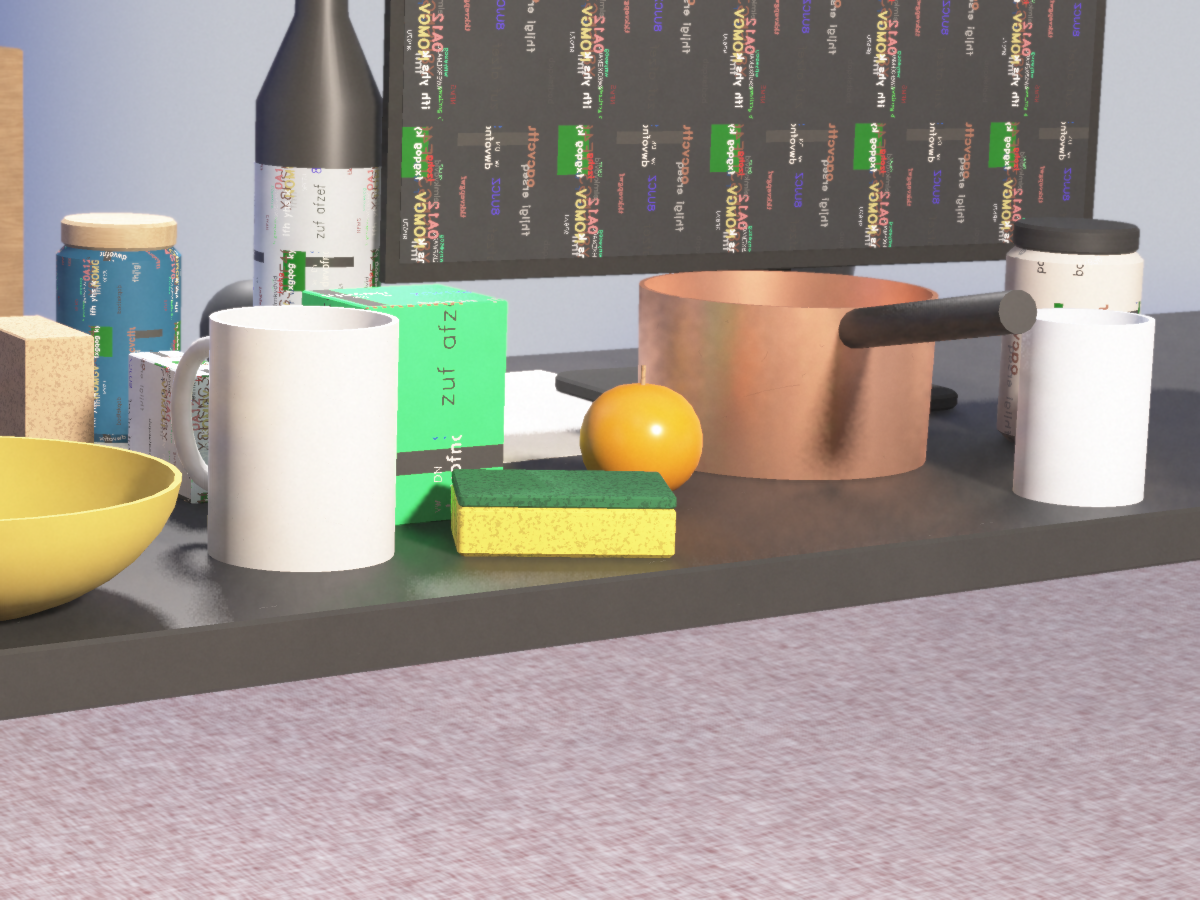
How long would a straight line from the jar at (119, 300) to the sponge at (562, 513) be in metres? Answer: Approx. 0.36 metres.
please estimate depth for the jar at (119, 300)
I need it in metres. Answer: Approx. 1.62 metres.
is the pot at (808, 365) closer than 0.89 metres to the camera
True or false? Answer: False.
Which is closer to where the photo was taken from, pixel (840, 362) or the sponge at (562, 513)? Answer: The sponge at (562, 513).
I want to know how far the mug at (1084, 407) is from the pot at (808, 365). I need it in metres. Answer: Approx. 0.15 metres.
